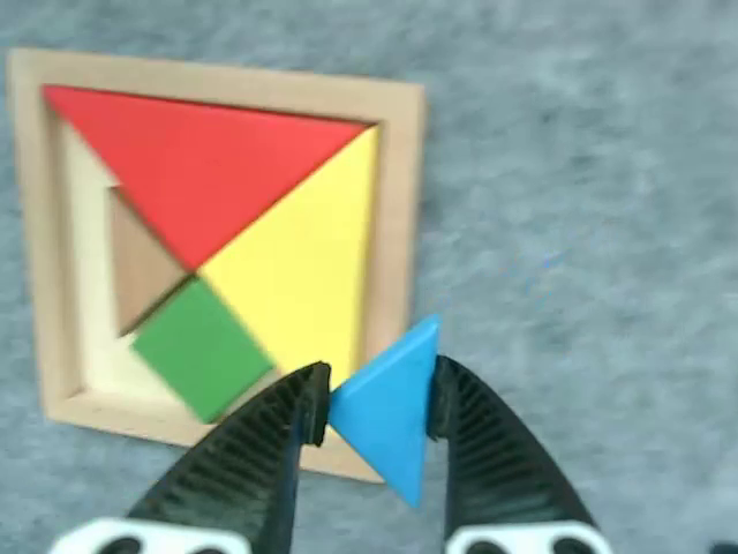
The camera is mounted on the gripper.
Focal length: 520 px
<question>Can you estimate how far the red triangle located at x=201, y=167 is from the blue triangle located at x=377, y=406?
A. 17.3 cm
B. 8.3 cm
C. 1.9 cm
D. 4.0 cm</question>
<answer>B</answer>
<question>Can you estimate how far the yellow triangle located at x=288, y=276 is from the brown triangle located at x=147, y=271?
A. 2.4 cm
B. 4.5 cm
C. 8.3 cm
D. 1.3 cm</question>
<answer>B</answer>
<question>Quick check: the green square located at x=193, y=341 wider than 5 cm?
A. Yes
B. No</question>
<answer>B</answer>
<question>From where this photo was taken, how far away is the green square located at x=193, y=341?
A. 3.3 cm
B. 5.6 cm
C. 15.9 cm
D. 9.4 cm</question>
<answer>C</answer>
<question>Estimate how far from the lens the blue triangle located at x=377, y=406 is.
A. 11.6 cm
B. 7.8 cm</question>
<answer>A</answer>
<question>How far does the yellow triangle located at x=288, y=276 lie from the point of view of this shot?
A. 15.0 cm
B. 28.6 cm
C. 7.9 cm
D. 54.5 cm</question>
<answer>A</answer>
